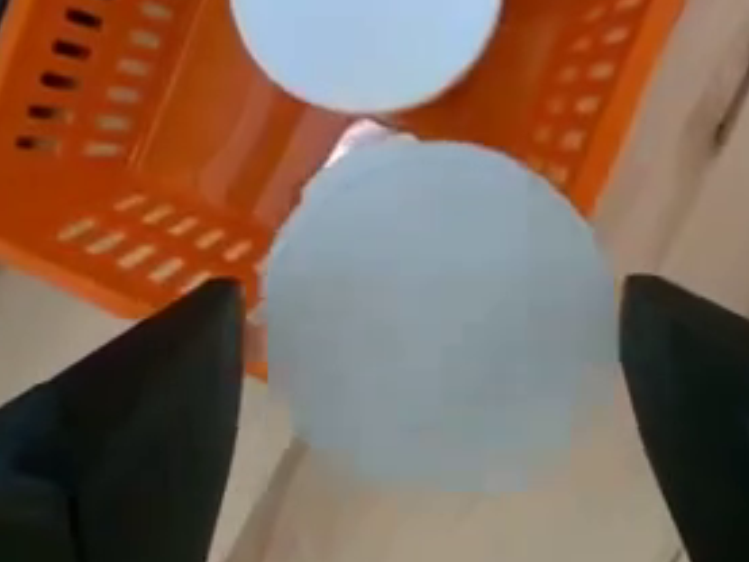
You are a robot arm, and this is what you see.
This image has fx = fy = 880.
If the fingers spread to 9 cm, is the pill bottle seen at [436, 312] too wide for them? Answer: no
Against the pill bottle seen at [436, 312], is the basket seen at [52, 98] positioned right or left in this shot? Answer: left
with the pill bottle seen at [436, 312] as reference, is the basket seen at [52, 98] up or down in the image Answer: up
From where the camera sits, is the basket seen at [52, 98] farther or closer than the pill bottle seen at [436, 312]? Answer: farther
